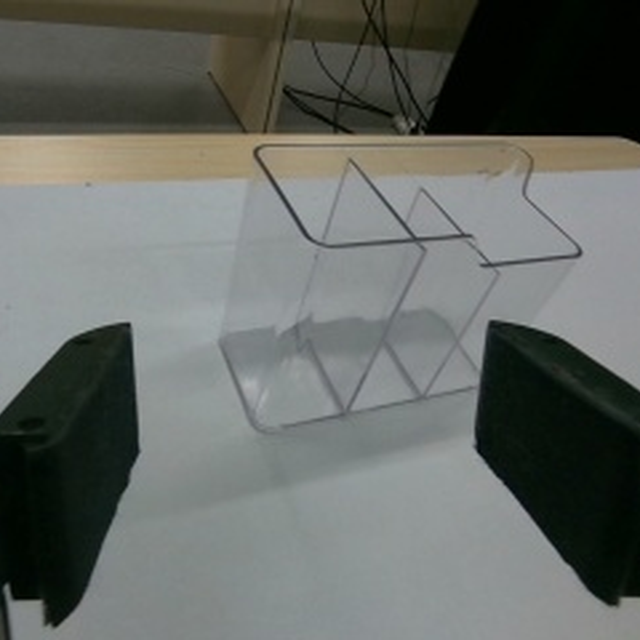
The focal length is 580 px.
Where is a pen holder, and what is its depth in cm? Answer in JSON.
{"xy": [398, 246], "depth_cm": 18.8}
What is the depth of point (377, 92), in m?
1.997
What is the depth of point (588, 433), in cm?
7.4
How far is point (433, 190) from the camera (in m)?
0.257
